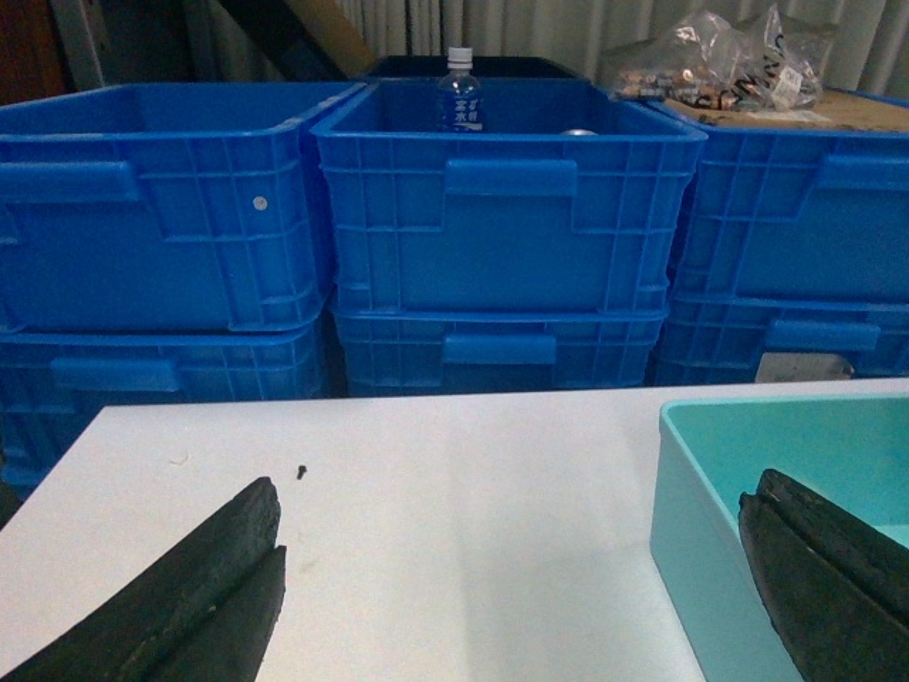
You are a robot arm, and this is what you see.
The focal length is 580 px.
TCP to the blue box at [712, 436] along tool axis - 0.19 m
the blue box at [712, 436] left-right offset - Right by 0.14 m
